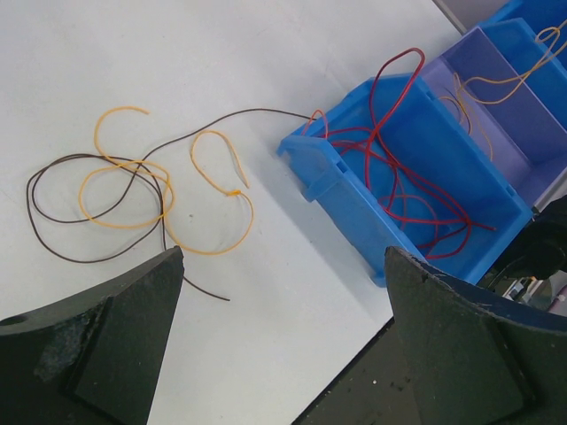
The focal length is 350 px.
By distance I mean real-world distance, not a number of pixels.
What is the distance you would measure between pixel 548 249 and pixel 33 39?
620mm

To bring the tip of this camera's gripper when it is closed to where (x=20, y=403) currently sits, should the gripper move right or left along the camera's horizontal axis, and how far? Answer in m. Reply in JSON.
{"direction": "left", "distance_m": 0.046}

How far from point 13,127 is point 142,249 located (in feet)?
0.626

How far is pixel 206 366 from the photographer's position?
0.365m

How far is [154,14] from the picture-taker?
440 mm

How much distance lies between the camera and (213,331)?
14.72 inches

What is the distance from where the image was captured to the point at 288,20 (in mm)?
487

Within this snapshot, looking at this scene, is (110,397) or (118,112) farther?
(118,112)

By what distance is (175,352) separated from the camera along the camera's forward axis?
361mm

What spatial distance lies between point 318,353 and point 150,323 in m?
0.318

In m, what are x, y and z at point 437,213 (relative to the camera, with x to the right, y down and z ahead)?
(0.203, -0.002, 0.465)

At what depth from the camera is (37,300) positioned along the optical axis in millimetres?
341

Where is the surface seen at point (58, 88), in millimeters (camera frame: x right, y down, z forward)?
(-260, -144, 391)

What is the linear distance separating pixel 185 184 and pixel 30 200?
0.520ft

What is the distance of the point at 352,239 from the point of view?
425 millimetres

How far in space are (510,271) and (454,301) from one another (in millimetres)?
425

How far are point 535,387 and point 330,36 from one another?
20.66 inches

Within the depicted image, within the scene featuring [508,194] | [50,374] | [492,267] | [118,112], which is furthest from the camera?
[492,267]

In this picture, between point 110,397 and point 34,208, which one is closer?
point 110,397

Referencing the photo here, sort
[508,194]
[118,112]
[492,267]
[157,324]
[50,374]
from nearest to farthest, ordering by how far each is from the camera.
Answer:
[50,374]
[157,324]
[508,194]
[118,112]
[492,267]

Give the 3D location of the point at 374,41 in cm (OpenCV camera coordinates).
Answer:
(13.2, -26.1, 51.6)

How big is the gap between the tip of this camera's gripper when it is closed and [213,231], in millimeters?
262

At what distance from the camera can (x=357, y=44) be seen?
0.507 m

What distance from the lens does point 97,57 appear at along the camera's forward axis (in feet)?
1.344

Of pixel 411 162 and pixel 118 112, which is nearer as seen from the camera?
pixel 118 112

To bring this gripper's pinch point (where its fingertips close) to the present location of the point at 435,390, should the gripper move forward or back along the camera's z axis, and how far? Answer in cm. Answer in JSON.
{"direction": "back", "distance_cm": 4.8}

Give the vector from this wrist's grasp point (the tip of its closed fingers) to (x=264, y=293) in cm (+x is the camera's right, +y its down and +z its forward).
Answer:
(-2.3, 7.2, 24.7)
